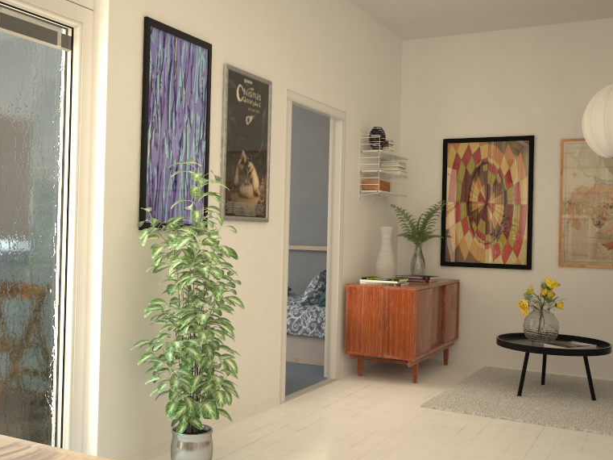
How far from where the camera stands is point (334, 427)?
4.11 metres

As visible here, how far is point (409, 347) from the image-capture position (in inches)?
206

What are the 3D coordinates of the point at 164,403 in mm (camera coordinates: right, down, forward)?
(-704, 861, 3528)

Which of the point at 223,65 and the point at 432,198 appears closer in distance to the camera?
the point at 223,65

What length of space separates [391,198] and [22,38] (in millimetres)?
4134

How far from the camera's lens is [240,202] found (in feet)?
13.5

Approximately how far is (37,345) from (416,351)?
10.0 feet

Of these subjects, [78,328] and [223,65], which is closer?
[78,328]

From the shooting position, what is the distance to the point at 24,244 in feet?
9.39

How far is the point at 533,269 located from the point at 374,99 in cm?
197

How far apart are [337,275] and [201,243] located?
2485 mm

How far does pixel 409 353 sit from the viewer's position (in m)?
5.23

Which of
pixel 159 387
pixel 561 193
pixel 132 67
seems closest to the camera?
pixel 159 387

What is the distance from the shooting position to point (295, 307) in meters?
6.14

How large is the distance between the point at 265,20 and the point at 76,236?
197 cm

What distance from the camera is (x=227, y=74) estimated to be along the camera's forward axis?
394 centimetres

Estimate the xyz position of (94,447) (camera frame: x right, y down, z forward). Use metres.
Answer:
(-0.93, 0.95, 3.11)

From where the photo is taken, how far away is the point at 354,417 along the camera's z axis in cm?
434

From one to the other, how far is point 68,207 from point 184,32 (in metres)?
1.11

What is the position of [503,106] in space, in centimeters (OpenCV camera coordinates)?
(170, -107, 623)

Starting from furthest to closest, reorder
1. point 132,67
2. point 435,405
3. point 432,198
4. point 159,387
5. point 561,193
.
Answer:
point 432,198, point 561,193, point 435,405, point 132,67, point 159,387

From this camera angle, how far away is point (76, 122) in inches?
121
